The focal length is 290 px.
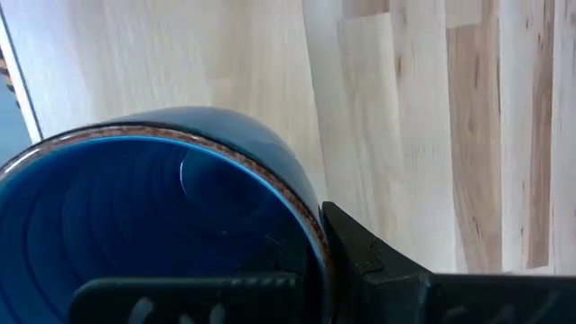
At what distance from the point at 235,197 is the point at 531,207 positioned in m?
0.28

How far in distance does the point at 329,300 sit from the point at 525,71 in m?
0.28

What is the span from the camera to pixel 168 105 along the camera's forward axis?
7.98 inches

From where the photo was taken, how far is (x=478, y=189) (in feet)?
0.86

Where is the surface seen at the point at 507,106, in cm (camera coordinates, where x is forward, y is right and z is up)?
(24.8, 18.9, 4.7)

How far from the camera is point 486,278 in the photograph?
1.43 inches

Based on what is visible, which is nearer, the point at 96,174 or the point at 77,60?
the point at 96,174

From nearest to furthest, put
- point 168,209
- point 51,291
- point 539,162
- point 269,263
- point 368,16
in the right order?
1. point 269,263
2. point 51,291
3. point 168,209
4. point 368,16
5. point 539,162

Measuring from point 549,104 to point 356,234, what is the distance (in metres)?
0.28

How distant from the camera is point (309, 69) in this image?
7.84 inches

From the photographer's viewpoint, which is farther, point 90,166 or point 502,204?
point 502,204

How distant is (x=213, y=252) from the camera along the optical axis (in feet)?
0.43

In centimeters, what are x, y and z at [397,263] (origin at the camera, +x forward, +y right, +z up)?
(6.3, 2.4, -2.2)

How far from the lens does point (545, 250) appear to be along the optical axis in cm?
27.3

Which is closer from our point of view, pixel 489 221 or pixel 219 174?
pixel 219 174

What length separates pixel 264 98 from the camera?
202 mm

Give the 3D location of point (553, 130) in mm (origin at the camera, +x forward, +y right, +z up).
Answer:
(252, 233, 28)

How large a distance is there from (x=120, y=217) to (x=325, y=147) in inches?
6.98

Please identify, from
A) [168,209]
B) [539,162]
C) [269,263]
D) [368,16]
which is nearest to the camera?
[269,263]

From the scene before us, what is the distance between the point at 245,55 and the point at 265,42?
0.02m

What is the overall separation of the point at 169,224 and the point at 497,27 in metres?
0.28

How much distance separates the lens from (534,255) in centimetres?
27.4

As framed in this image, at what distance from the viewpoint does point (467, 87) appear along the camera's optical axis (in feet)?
0.81
